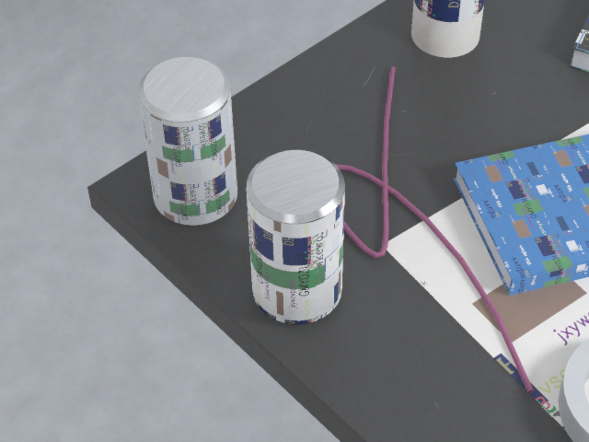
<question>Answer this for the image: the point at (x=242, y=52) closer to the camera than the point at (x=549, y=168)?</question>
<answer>No</answer>
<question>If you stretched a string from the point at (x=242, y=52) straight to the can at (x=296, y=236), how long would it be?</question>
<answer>Measured point to point, the point at (x=242, y=52) and the can at (x=296, y=236) are 62.4 inches apart.</answer>
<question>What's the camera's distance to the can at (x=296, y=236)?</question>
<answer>Seen from the camera, the can at (x=296, y=236) lies at a depth of 33.3 inches.</answer>
